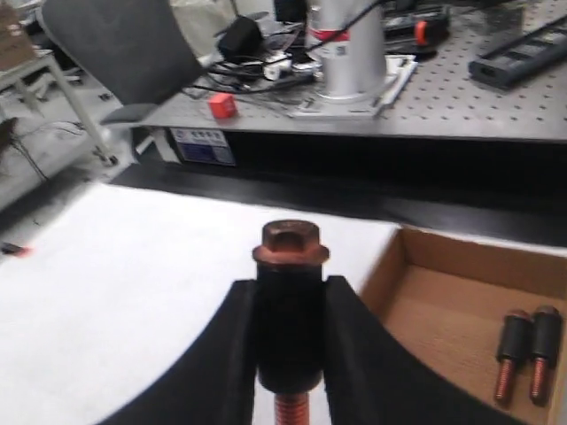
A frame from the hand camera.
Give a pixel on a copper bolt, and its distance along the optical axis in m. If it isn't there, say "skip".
(291, 243), 0.107 metres

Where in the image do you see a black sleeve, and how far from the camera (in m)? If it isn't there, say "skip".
(290, 340), 0.106 metres

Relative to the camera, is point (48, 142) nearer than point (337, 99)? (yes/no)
No

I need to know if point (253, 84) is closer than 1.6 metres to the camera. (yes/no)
Yes

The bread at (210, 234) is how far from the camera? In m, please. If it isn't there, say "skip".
skip

